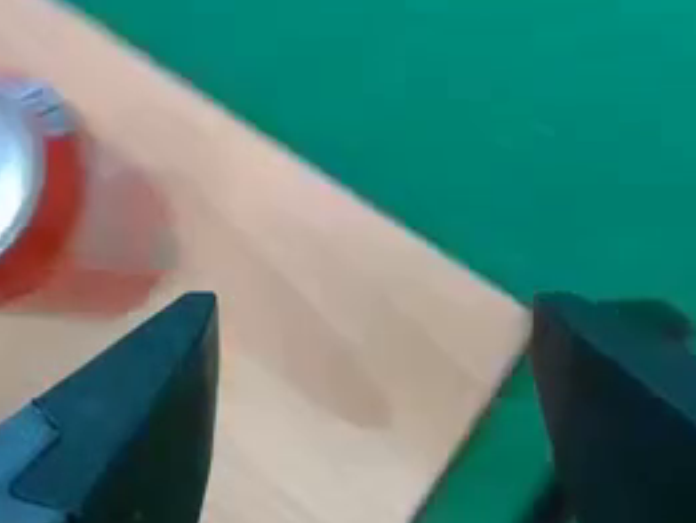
Please compute the straight-line distance between the spot at pixel <673, 438> and the spot at pixel <420, 65>.
(A) 33 centimeters
(B) 15 centimeters
-> (A) 33 centimeters
How much farther into the scene does the spot at pixel <665, 230> lie than the spot at pixel <646, 361>?
(A) 29 centimeters
(B) 18 centimeters
(C) 48 centimeters
(D) 11 centimeters
-> (A) 29 centimeters
How far does the camera sit from the spot at pixel <316, 345>?
(A) 131 centimeters
(B) 260 centimeters
(C) 66 centimeters
(D) 33 centimeters
-> (D) 33 centimeters
